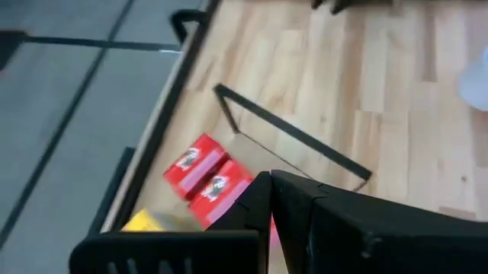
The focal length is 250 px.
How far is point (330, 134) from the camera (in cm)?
43.9
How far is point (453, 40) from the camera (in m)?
0.472
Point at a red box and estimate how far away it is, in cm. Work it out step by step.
Location: (191, 171)
Endpoints: (174, 189), (219, 144)
Apparent size = sqrt((219 - 174)^2 + (189 - 144)^2) = 64 px
Real size ≈ 6.8 cm
Distance = focal length * real size / apparent size = 250 * 6.8 / 64 = 26.6 cm
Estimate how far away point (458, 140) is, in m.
0.396
